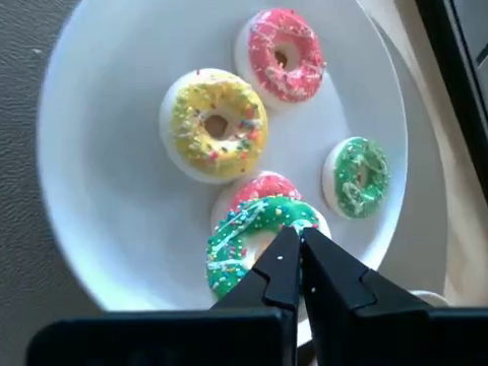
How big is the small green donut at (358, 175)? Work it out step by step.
Real span: about 4.7 cm
Opposite edges: (353, 137), (358, 218)
Apparent span = sqrt((358 - 353)^2 + (218 - 137)^2) = 81 px
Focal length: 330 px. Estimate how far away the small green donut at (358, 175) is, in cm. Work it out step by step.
Distance = focal length * real span / apparent span = 330 * 4.7 / 81 = 19.1 cm
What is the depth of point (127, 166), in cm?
13.6
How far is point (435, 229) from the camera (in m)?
0.285
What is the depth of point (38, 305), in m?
0.124
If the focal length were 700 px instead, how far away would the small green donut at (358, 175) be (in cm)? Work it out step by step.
Distance = focal length * real span / apparent span = 700 * 4.7 / 81 = 40.6 cm
